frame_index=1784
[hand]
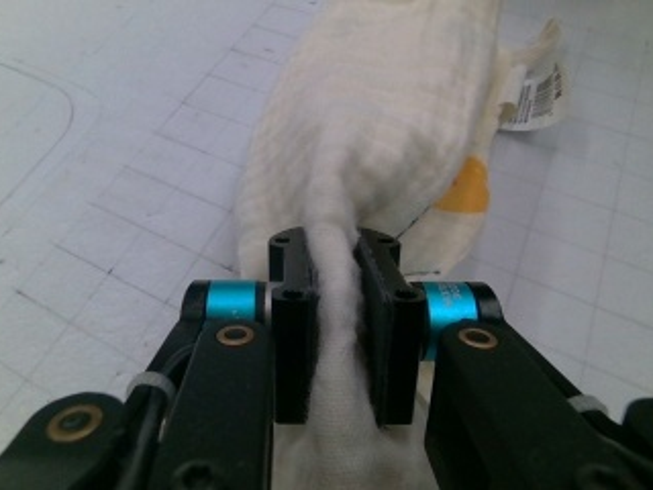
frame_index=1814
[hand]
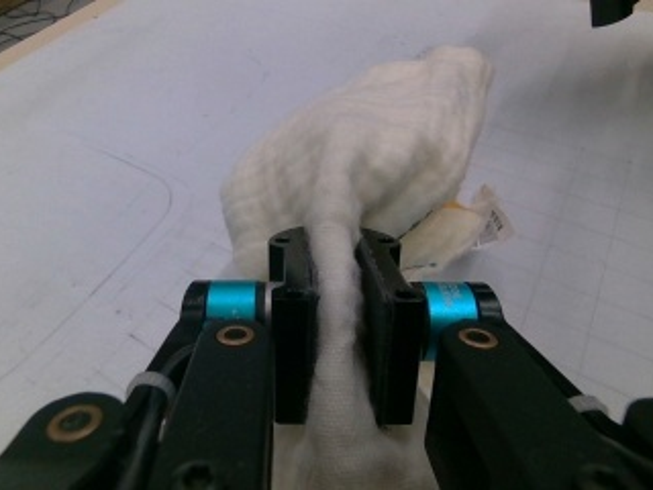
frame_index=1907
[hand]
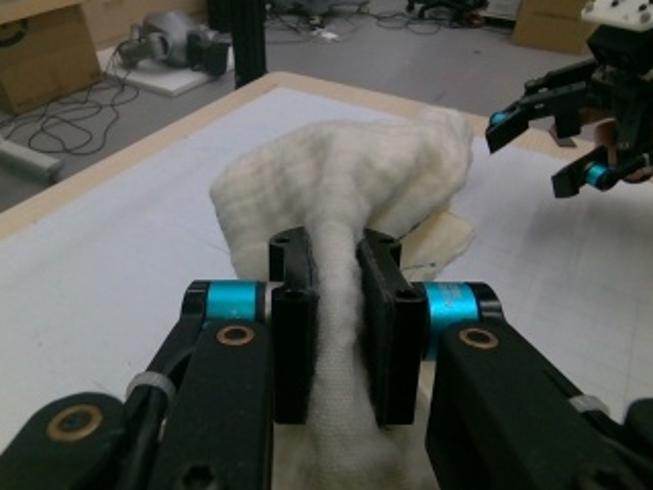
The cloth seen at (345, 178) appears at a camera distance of thirteen centimetres.
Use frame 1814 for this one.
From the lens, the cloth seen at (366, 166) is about thirteen centimetres away.
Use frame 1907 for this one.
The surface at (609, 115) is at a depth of thirty-six centimetres.
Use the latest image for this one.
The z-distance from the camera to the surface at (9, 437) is twenty-four centimetres.
